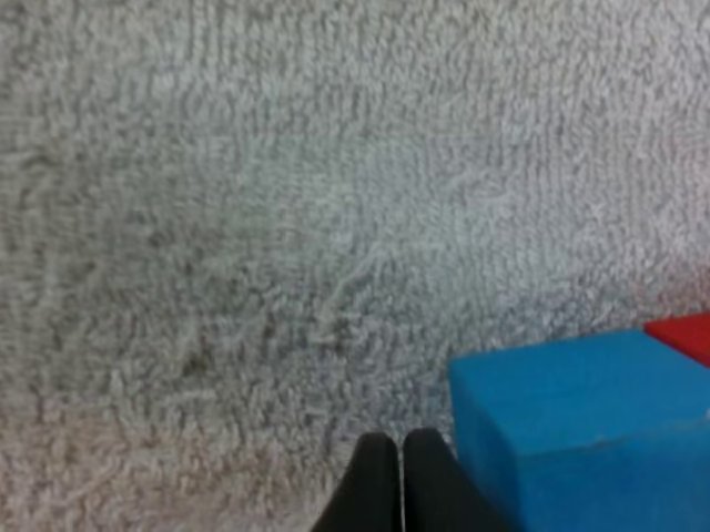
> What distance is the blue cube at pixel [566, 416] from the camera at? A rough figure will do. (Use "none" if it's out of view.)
11 centimetres.
